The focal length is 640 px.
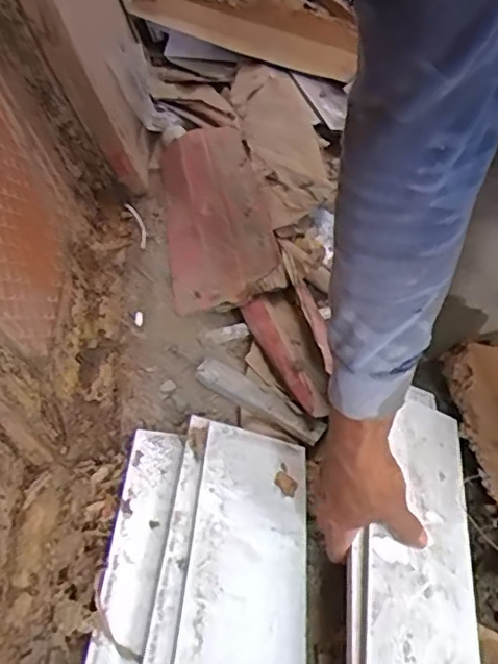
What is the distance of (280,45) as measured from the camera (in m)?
1.342

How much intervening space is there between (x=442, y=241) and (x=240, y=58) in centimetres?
111.5

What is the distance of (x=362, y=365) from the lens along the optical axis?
0.460m

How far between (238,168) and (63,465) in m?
0.566

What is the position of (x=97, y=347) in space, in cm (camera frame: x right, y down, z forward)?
(-20.3, 1.9, 87.4)

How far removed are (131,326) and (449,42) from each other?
0.678 meters

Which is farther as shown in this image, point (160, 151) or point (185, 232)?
point (160, 151)

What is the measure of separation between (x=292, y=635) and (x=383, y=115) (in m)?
0.466

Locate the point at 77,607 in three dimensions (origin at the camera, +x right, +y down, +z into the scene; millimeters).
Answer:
(-150, 240, 599)

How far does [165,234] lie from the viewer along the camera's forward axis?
105.1 centimetres

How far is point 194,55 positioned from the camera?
142.2 centimetres

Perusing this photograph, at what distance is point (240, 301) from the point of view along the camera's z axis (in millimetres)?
897

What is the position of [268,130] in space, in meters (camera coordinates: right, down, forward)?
(0.035, -0.366, 1.136)

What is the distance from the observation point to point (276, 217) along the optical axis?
98.9 cm

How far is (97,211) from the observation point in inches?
42.55

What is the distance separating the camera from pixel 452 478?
68.1cm

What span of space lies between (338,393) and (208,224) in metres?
0.597

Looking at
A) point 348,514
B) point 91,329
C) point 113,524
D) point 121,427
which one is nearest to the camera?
point 348,514

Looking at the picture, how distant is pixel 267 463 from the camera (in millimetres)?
714

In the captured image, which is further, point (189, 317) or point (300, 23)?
point (300, 23)

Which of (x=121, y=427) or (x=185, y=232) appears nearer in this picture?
(x=121, y=427)

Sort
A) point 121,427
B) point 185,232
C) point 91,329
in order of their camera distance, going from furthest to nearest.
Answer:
point 185,232
point 91,329
point 121,427

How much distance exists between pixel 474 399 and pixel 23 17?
0.786 m
